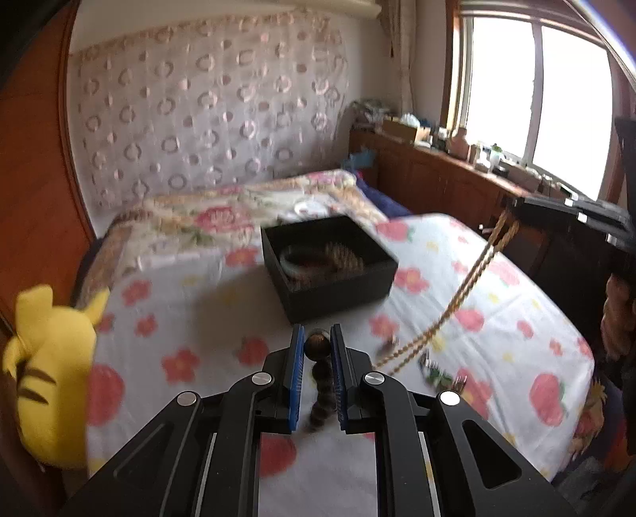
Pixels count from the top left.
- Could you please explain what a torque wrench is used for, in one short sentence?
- It tightens nuts and bolts to a specific torque.
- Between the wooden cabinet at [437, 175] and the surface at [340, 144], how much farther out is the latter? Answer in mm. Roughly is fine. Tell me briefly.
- By about 695 mm.
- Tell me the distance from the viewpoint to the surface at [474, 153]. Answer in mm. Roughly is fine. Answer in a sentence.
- It's 1286 mm away.
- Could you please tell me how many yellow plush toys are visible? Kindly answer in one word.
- One
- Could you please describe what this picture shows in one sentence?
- A dark two-jawed gripper holds a string of dark beads above a bed with strawberry-patterned fabric, where a black open box sits, while another gripper on the right holds a gold-coloured rope-like chain.
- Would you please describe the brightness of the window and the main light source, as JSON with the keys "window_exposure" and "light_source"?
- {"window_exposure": "overexposed", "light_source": "daylight"}
